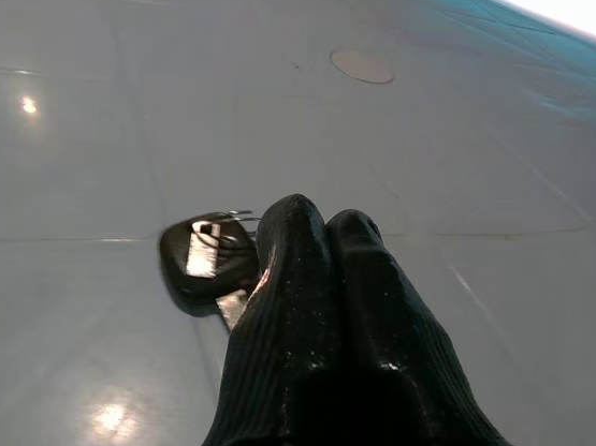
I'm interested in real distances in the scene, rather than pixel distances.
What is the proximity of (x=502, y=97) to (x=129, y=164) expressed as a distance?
0.313m

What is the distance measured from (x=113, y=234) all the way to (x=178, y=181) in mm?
39

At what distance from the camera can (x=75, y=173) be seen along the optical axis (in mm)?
173

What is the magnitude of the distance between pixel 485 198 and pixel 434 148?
45mm

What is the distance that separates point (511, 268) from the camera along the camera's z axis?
217 millimetres

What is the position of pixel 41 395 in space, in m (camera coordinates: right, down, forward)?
(-0.071, 0.047, 0.119)

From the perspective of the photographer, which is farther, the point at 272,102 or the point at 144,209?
the point at 272,102

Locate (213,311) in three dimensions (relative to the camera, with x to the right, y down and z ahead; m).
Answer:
(-0.029, 0.031, 0.151)

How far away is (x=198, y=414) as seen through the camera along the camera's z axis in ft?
0.419

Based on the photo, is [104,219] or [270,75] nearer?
[104,219]

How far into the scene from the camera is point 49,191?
164mm

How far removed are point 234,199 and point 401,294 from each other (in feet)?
0.434

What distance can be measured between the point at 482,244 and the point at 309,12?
0.254 metres

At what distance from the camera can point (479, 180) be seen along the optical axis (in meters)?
0.263

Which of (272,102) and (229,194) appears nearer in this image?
(229,194)

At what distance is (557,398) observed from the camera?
170 millimetres

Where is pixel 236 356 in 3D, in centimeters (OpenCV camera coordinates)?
(-0.9, 1.9, 6.1)

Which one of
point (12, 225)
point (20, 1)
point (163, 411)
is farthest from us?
point (20, 1)

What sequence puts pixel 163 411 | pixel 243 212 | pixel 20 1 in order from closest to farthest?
1. pixel 163 411
2. pixel 243 212
3. pixel 20 1

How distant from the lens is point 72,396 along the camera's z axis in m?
0.121

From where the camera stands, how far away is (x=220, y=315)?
15.0 centimetres

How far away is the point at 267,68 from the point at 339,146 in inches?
3.17

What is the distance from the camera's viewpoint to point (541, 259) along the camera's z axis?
22.9 centimetres
